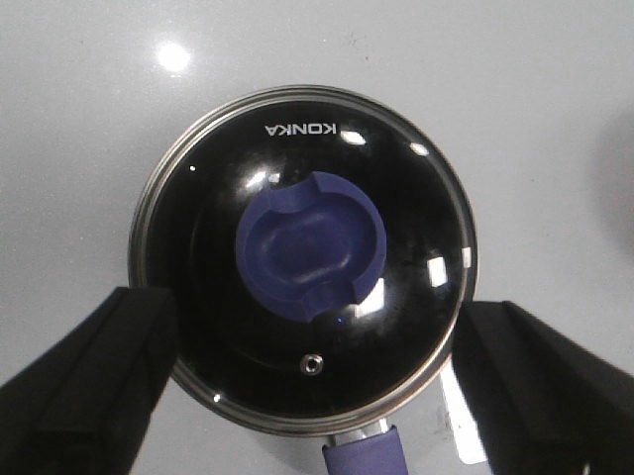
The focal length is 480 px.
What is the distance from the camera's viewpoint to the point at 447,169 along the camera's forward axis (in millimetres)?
247

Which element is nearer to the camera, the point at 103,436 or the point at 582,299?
the point at 103,436

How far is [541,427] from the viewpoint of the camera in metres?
0.07

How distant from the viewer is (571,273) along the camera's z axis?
1.108 feet

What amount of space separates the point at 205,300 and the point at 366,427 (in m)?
0.10

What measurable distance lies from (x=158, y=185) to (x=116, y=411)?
0.19 metres

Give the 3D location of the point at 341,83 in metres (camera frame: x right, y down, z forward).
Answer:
(0.017, -0.094, 0.346)

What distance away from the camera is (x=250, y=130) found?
0.24m

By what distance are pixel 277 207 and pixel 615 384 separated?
0.14 m

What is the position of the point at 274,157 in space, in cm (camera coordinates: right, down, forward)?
(-2.1, -2.8, 23.7)

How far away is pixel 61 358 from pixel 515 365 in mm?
76

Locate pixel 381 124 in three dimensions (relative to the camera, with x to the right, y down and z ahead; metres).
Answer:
(0.033, -0.047, 0.249)

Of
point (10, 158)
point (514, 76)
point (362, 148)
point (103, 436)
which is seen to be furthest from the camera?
point (514, 76)

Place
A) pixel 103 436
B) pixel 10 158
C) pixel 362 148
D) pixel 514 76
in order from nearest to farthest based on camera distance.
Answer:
1. pixel 103 436
2. pixel 362 148
3. pixel 10 158
4. pixel 514 76

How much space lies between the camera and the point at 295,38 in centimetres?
34.9

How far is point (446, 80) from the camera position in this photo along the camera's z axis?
35.0 centimetres

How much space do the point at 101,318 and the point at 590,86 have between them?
1.228 ft

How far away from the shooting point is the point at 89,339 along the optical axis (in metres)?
0.08

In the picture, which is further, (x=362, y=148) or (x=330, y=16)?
(x=330, y=16)

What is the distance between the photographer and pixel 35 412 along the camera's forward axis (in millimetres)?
68

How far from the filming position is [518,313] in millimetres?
95

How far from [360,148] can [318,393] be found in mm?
120

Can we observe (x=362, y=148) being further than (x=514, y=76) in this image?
No
